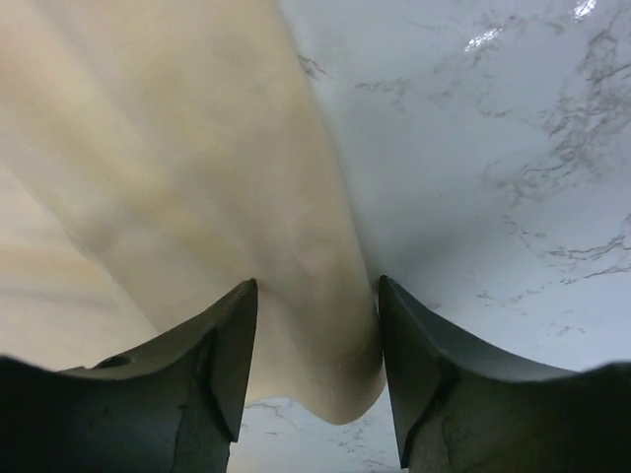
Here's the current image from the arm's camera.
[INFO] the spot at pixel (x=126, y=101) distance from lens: 12.6 cm
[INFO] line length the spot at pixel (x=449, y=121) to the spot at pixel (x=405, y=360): 7.0 cm
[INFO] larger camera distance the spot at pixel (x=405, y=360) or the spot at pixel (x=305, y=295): the spot at pixel (x=305, y=295)
